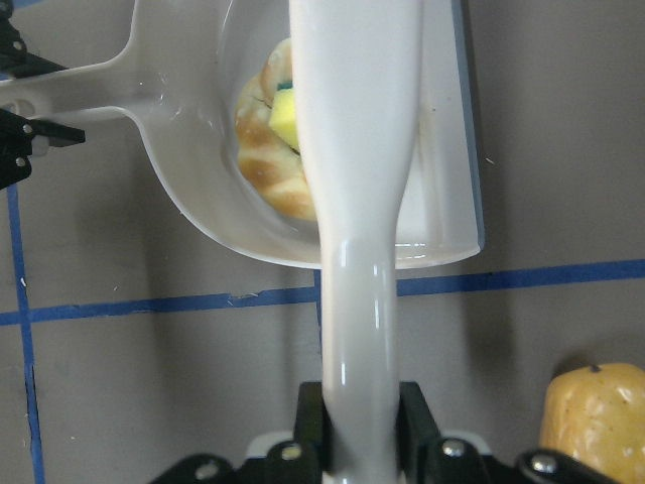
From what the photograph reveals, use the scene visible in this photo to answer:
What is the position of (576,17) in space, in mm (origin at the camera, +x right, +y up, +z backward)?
(135, 121, -249)

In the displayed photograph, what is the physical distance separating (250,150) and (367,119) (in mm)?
144

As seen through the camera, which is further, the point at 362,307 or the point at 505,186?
the point at 505,186

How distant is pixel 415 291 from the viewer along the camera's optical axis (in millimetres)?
276

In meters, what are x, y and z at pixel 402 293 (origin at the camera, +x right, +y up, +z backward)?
(0.047, -0.030, -0.278)

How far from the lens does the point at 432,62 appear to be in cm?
26.1

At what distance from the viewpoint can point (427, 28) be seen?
262mm

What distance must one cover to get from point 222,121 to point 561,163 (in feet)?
0.667

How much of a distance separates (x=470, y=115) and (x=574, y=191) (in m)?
0.070

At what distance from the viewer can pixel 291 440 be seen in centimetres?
11.9

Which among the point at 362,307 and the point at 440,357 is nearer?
the point at 362,307

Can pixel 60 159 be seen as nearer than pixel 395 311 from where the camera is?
No

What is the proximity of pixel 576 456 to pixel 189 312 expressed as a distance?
0.774ft

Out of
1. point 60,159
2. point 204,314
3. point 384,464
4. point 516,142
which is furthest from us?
point 60,159

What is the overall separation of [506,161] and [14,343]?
0.373 meters

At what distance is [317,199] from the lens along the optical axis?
0.501ft

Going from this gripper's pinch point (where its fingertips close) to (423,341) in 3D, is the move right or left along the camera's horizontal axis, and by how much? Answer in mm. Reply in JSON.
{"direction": "right", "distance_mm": 47}

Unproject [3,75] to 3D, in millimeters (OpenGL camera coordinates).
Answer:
(-180, 95, -262)

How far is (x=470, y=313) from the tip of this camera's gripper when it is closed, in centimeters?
13.0

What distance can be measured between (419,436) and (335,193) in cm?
7.5

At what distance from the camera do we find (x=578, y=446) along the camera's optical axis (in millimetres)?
210

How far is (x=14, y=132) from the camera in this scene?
233mm

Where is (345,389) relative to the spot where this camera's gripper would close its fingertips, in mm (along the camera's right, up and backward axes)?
(-6, 14, 19)

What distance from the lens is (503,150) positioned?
26.1 cm

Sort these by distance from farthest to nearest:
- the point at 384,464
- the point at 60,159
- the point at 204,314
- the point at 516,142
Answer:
the point at 60,159
the point at 204,314
the point at 516,142
the point at 384,464

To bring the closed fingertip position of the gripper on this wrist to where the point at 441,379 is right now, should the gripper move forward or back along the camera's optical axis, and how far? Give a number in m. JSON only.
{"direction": "forward", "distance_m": 0.112}

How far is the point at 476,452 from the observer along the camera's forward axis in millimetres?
112
